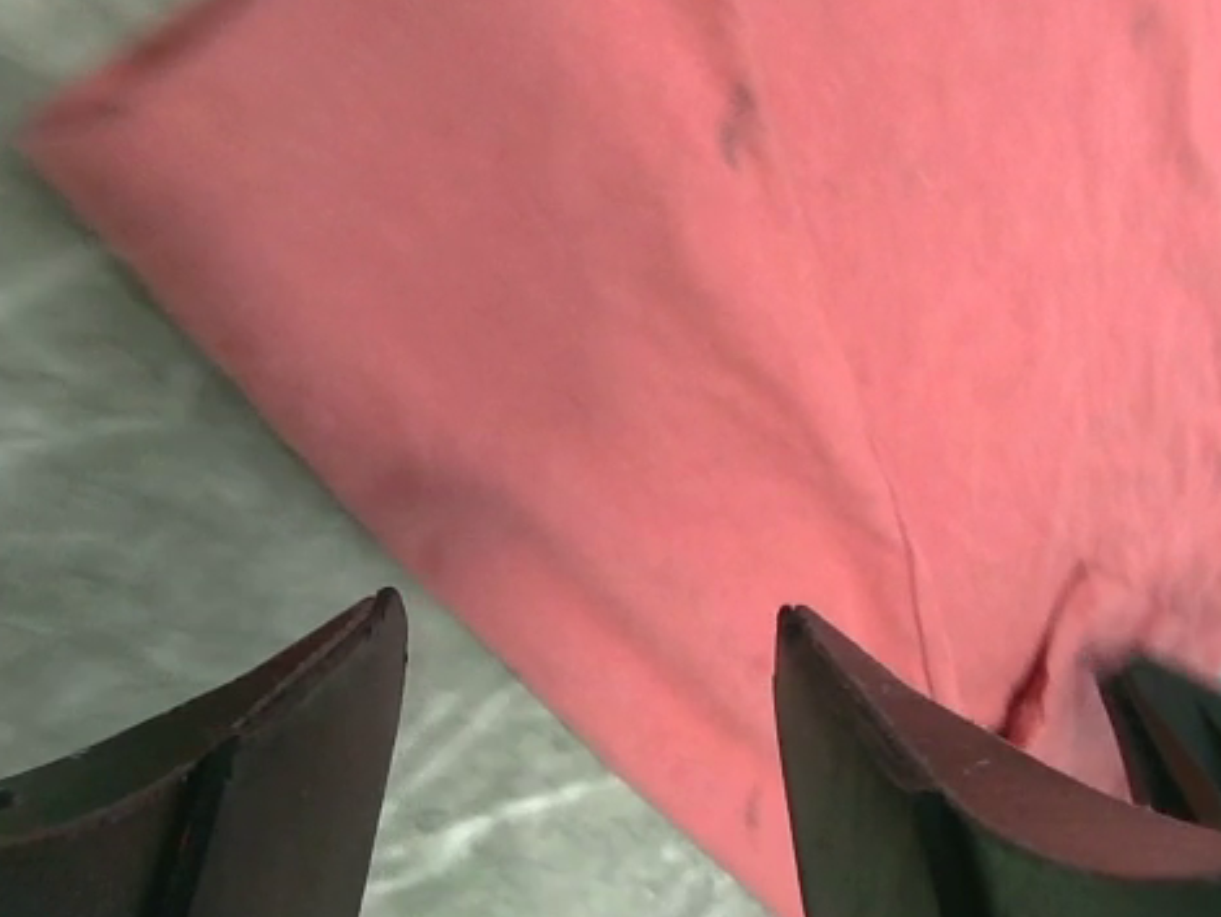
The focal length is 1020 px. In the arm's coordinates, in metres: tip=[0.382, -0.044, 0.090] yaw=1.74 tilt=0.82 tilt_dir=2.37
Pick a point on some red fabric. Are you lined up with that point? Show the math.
Red fabric: pixel (710, 250)
Where the gripper would land if lowered straight down: (352, 468)
Gap right in the picture ≈ 0.093 m
Gap up in the picture ≈ 0.032 m
Picture right, in the arm's axes = (cos(yaw), sin(yaw)) = (cos(1.74), sin(1.74)) = (-0.168, 0.986)
Picture up, in the arm's axes = (-sin(yaw), cos(yaw)) = (-0.986, -0.168)
Move = gap right × picture right + gap up × picture up = 0.093 × (-0.168, 0.986) + 0.032 × (-0.986, -0.168) = (-0.047, 0.086) m
New position = tip + move = (0.382, -0.044) + (-0.047, 0.086) = (0.335, 0.042) m
Distance to move = √((-0.047)² + 0.086²) = 0.098 m
Lined up (within 0.02 m)? 0.098 ≥ 0.02, so no
